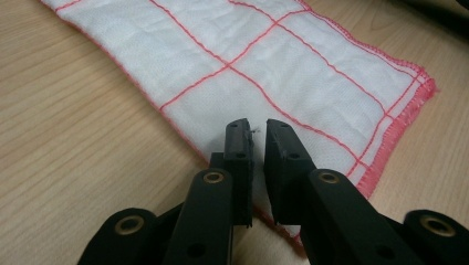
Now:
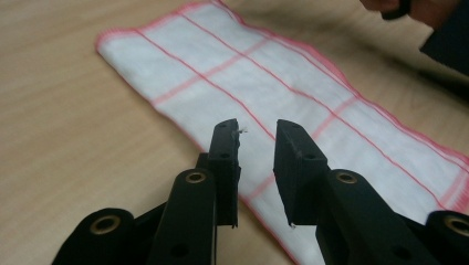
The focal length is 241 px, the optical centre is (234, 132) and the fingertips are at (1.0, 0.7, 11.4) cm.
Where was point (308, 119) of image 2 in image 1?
[245, 29]
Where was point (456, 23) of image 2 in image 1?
out of view
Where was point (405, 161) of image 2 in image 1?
[351, 70]
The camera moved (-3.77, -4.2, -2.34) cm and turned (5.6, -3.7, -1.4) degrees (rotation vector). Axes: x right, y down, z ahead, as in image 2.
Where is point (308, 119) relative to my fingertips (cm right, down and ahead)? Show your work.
Match in image 1: (245, 29)
Lens distortion: small
With the camera's turn undone = (245, 29) rotated by (-5.6, 3.7, 1.4) degrees = (262, 56)
Disparity in y = 56 - 119 = -63 px
Pixels from centre = 56 - 132 = -76 px
Depth = (focal length · move down - pixels from centre · move ahead) / disparity = (241 · (-4.2) - (-76) · (-2.34)) / (-63) = (-1012.2 - 177.84) / (-63) = -1190.04 / (-63) = 18.9 cm
Right of the camera = (x - centre x) · depth / focal length = (308 - 234) · 18.9 / 241 = 5.8 cm
Down from the camera = (y - centre y) · depth / focal length = (119 - 132) · 18.9 / 241 = -1.0 cm
Offset = (right, down, depth) - fingertips = (5.8, -1.0, 18.9) - (1.0, 0.7, 11.4) = (4.8, -1.7, 7.5) cm
Would closing now pinch that exact spot? no
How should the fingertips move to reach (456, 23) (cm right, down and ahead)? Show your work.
Match in image 1: out of view, so can't triangulate
Depth ≈ 19.0 cm
Right of the camera = (x - centre x) · depth / focal length = (456 - 234) · 19.0 / 241 = 17.5 cm
Down from the camera = (y - centre y) · depth / focal length = (23 - 132) · 19.0 / 241 = -8.6 cm
Offset = (right, down, depth) - fingertips = (17.5, -8.6, 19.0) - (1.0, 0.7, 11.4) = (16.5, -9.3, 7.6) cm
Would closing now pinch that exact spot? no
